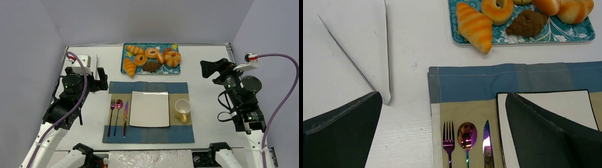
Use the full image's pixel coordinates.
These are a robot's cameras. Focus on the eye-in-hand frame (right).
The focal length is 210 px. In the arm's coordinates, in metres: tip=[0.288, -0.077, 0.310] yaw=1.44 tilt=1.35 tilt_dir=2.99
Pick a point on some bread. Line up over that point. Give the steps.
Bread: pixel (476, 28)
Where the gripper would land: (436, 149)
Gap right in the picture ≈ 0.080 m
Gap up in the picture ≈ 0.248 m
Picture right, in the arm's axes = (cos(yaw), sin(yaw)) = (cos(1.44), sin(1.44)) = (0.130, 0.991)
Picture up, in the arm's axes = (-sin(yaw), cos(yaw)) = (-0.991, 0.130)
Move = gap right × picture right + gap up × picture up = 0.080 × (0.130, 0.991) + 0.248 × (-0.991, 0.130) = (-0.235, 0.112) m
New position = tip + move = (0.288, -0.077) + (-0.235, 0.112) = (0.053, 0.035) m
Distance to move = √((-0.235)² + 0.112²) = 0.260 m
Already lined up (within 0.02 m)? 0.260 ≥ 0.02, so no
